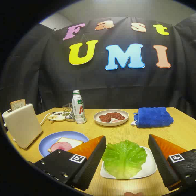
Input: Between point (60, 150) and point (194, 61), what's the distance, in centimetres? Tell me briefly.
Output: The real-world distance between point (60, 150) and point (194, 61) is approximately 107.0 cm.
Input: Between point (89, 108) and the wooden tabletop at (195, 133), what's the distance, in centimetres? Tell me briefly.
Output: The real-world distance between point (89, 108) and the wooden tabletop at (195, 133) is approximately 85.7 cm.
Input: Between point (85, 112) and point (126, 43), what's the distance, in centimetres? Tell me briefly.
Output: The real-world distance between point (85, 112) and point (126, 43) is approximately 83.8 cm.
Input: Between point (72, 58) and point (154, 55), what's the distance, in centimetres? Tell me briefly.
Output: The real-world distance between point (72, 58) and point (154, 55) is approximately 84.9 cm.
